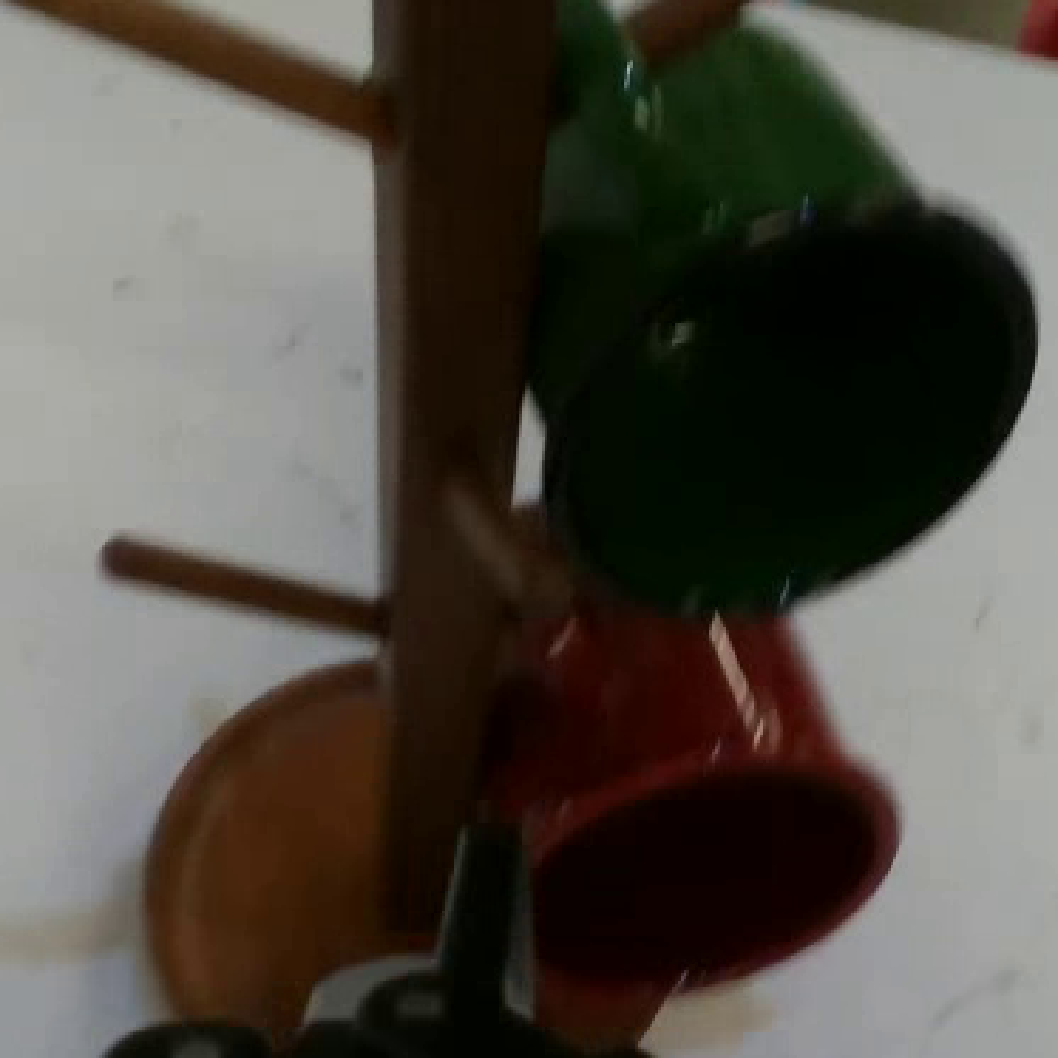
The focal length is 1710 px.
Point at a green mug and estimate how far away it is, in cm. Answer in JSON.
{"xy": [781, 358], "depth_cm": 32.6}
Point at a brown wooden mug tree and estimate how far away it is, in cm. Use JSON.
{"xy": [455, 97], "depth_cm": 25.4}
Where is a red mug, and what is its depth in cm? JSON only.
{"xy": [738, 843], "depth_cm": 44.5}
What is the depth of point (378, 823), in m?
0.481
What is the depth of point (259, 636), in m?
0.534
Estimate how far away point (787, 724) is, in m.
0.388
